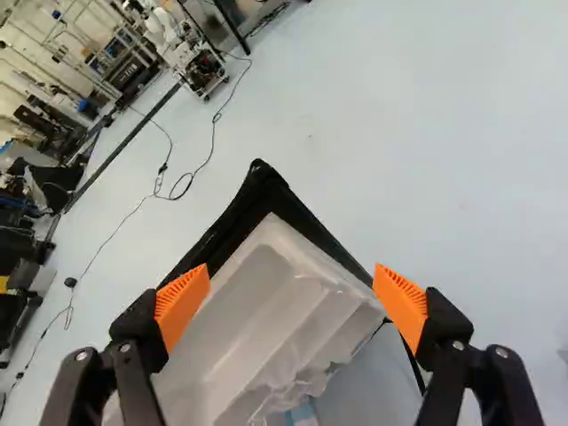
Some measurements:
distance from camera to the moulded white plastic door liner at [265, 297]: 31.6 cm
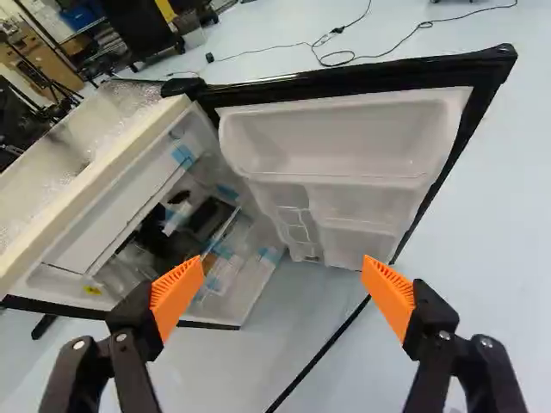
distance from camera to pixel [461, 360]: 9.9 cm
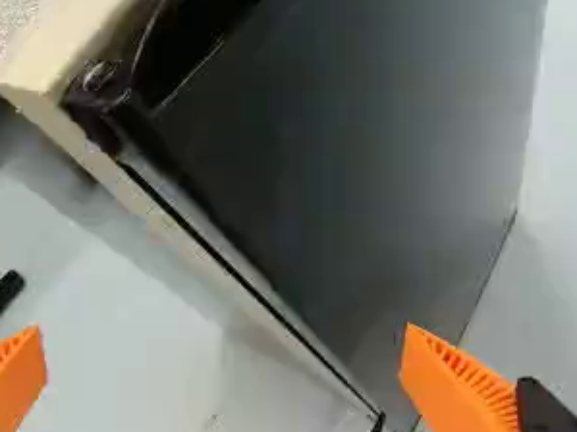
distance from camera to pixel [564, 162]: 94.2 cm
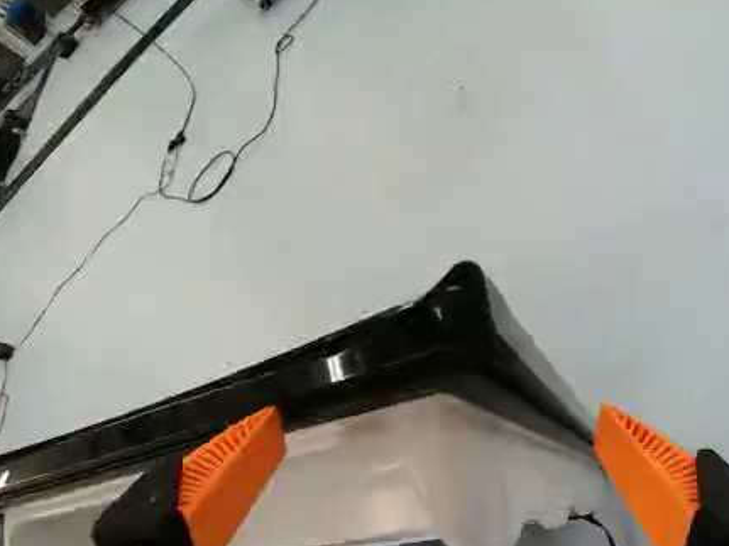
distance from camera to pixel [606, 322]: 82.7 cm
